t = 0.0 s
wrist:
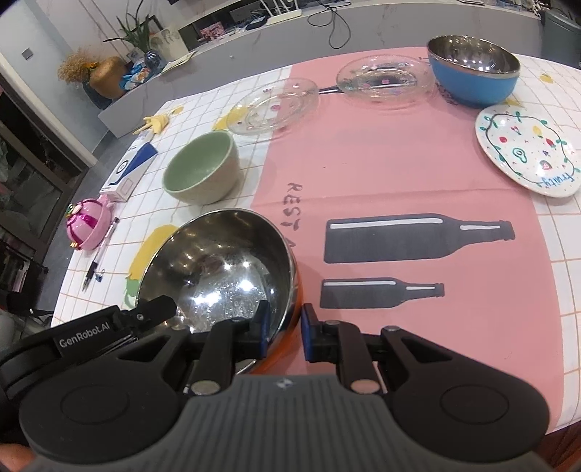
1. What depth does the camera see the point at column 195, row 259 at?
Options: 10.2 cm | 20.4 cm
20.4 cm
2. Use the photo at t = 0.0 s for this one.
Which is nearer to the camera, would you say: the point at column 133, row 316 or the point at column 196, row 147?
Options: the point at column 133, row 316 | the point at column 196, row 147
the point at column 133, row 316
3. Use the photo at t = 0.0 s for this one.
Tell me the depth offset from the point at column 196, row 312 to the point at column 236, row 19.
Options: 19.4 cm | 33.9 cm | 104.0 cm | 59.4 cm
104.0 cm
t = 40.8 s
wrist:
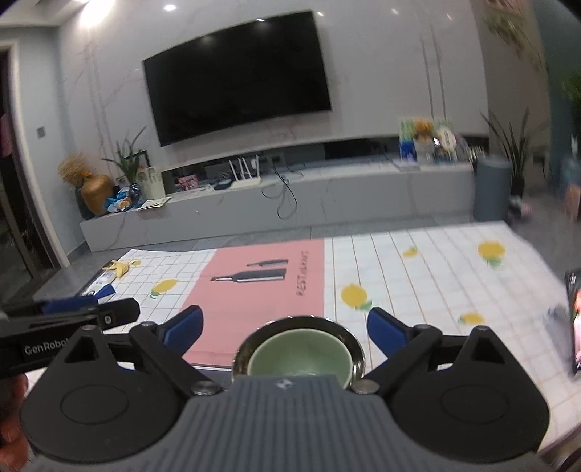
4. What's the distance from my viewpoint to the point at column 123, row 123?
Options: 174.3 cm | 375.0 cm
174.3 cm
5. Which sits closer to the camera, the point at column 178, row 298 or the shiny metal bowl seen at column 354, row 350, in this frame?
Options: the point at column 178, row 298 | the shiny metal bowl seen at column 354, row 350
the shiny metal bowl seen at column 354, row 350
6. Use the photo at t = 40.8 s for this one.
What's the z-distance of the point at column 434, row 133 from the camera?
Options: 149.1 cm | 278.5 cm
149.1 cm
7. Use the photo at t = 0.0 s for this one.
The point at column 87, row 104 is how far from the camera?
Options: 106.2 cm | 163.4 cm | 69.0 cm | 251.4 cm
163.4 cm
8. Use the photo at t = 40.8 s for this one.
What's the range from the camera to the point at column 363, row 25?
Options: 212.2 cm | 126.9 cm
126.9 cm
